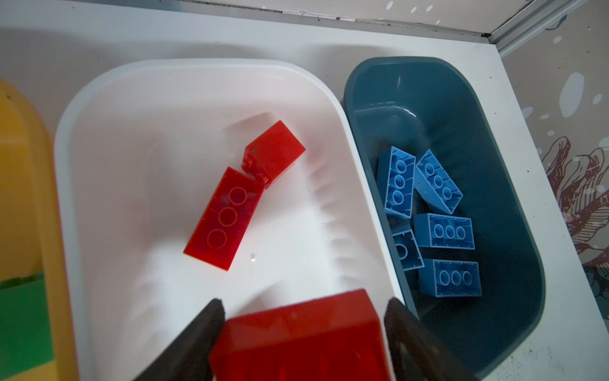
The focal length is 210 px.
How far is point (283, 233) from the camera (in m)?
0.188
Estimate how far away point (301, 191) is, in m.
0.202
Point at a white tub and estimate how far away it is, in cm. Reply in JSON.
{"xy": [66, 165], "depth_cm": 9.9}
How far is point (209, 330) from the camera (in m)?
0.076
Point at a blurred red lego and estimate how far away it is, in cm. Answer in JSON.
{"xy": [297, 337], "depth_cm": 7.3}
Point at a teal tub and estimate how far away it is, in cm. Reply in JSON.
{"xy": [473, 140], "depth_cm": 22.9}
